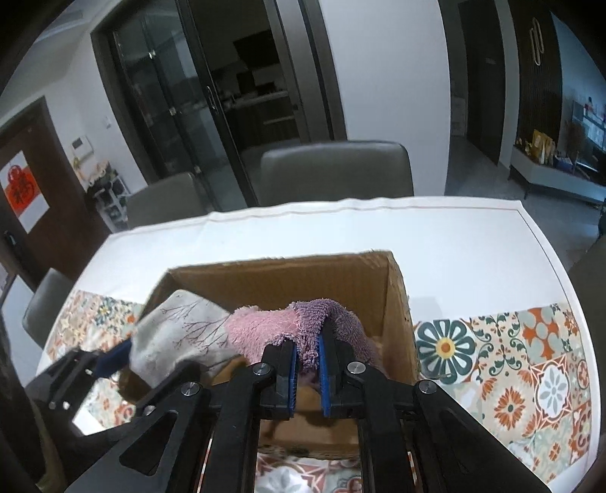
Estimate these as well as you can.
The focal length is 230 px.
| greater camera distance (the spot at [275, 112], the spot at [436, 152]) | The spot at [275, 112] |
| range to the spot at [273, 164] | 52.3 cm |
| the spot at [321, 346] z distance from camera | 9.4 cm |
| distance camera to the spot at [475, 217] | 38.0 cm |
